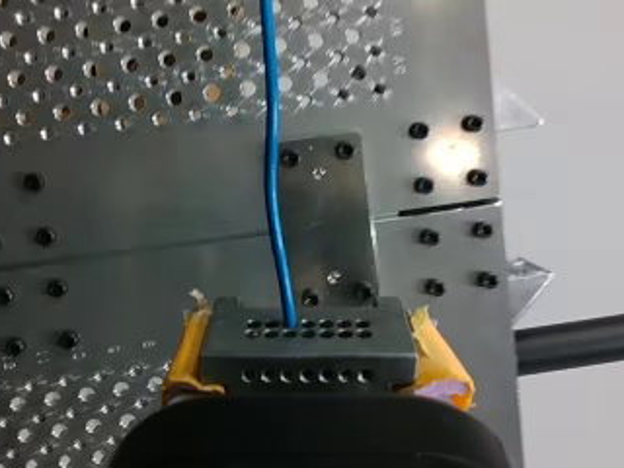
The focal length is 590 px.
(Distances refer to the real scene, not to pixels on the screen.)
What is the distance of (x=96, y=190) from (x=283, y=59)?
124 mm

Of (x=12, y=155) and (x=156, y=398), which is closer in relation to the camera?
(x=12, y=155)

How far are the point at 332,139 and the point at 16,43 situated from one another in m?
0.172

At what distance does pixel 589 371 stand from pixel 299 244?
0.213 metres

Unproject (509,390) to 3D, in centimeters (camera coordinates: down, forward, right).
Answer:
(9.4, 35.2, 11.8)

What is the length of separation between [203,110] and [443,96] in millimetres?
131

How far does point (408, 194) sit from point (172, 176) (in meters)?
0.132

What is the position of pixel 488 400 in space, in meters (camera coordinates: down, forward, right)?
(0.100, 0.352, 0.105)

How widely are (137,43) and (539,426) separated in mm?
339

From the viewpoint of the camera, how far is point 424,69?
322 millimetres

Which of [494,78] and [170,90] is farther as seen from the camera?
[494,78]

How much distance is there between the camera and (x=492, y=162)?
332 mm

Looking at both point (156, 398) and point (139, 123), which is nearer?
point (139, 123)

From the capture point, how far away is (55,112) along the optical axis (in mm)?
314

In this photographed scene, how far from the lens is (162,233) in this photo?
32.5cm

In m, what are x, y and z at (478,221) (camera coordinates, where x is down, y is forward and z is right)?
(-0.007, 0.336, 0.094)

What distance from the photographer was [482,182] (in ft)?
1.086

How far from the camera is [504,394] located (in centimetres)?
35.2

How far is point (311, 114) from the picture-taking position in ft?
1.054

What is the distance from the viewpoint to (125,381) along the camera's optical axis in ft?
1.103

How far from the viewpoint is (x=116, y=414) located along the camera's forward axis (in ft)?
1.111
